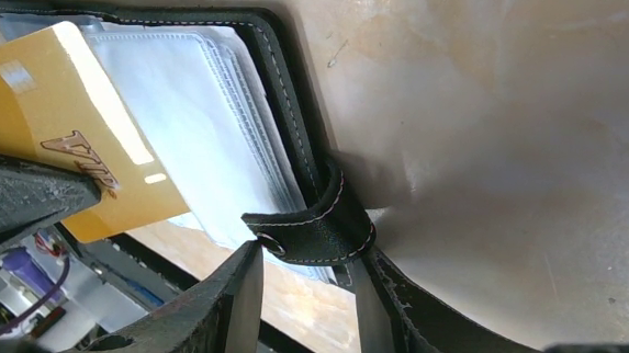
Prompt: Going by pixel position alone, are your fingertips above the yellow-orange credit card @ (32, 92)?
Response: No.

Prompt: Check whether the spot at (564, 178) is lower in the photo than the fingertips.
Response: No.

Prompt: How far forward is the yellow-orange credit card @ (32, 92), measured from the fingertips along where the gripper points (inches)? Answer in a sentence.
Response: For the fingertips to be even with the yellow-orange credit card @ (32, 92), the arm must advance 2 in.

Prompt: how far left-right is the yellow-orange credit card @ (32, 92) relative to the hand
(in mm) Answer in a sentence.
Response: Relative to the jaws, the side-to-side position of the yellow-orange credit card @ (32, 92) is 93 mm left.

